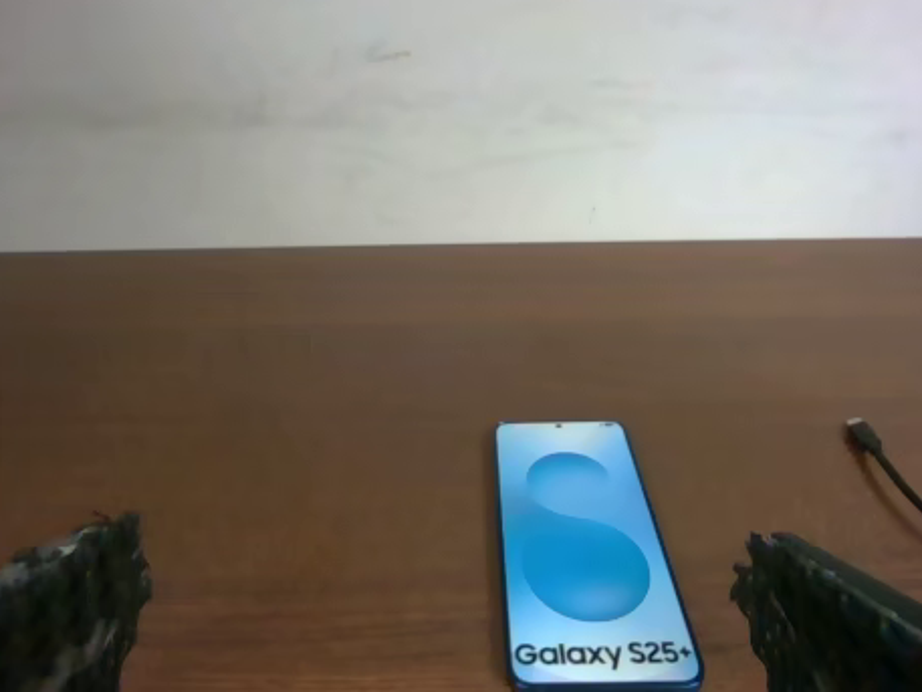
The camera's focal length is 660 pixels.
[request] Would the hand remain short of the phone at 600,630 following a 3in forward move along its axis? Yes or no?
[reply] Yes.
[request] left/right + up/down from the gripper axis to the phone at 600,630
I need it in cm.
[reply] You'd move 6cm right and 16cm down.
